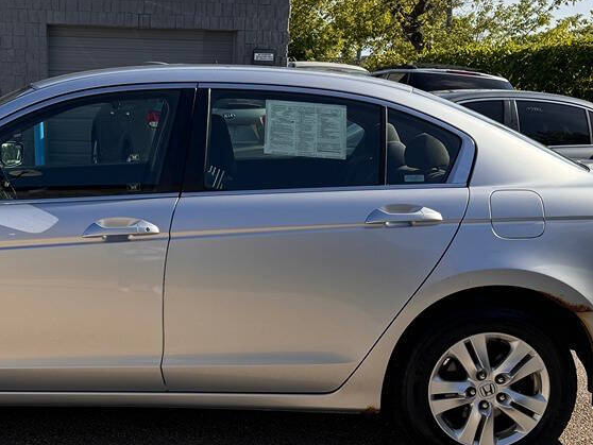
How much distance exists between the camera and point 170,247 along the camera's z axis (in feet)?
12.8

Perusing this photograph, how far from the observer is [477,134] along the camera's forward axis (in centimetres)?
432

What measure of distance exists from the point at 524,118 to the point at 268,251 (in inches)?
254

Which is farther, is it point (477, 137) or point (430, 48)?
point (430, 48)

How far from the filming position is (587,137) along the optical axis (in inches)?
395

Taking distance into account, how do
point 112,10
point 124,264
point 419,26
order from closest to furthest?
point 124,264 → point 112,10 → point 419,26

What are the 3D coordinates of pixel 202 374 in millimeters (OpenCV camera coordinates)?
(-380, 617, 3983)

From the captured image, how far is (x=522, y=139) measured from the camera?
4.48 meters

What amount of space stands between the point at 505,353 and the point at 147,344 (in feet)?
4.81

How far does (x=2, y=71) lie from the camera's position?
576 inches

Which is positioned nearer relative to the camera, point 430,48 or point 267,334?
point 267,334

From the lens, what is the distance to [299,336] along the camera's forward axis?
403 cm

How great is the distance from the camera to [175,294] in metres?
3.90

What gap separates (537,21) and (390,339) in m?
34.7

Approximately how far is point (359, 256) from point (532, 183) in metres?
0.81

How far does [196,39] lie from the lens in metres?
15.4

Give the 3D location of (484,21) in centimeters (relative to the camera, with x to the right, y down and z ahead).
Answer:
(639, -695, 3577)

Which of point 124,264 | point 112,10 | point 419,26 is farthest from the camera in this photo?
point 419,26

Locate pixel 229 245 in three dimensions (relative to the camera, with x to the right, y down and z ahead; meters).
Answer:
(-0.27, 0.09, 3.94)

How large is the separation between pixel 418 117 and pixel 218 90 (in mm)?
845

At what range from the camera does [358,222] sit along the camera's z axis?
13.3ft

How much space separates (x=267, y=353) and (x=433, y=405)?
2.36ft

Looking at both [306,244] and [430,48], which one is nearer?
[306,244]
